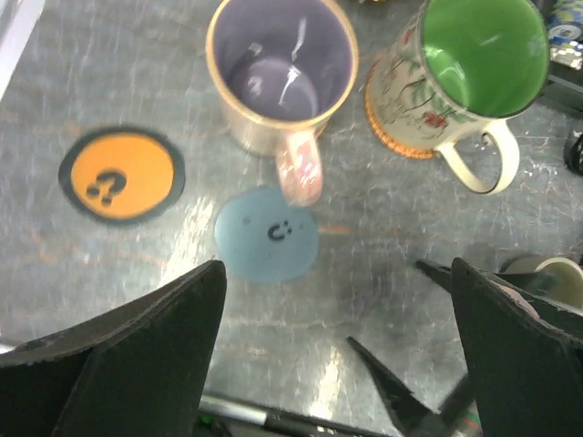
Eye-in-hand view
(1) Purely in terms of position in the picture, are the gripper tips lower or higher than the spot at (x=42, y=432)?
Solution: Higher
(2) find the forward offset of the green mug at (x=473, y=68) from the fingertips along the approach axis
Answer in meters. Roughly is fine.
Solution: 0.24
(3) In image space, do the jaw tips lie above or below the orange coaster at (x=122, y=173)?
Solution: Below
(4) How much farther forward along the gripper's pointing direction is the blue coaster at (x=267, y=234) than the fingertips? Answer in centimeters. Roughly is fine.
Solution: 13
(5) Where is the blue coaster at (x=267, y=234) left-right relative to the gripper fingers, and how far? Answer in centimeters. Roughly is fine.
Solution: left 6
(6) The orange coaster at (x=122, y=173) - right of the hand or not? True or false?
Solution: False
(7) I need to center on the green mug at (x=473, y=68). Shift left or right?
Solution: right
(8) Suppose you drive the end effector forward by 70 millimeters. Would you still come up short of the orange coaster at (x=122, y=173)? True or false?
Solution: True
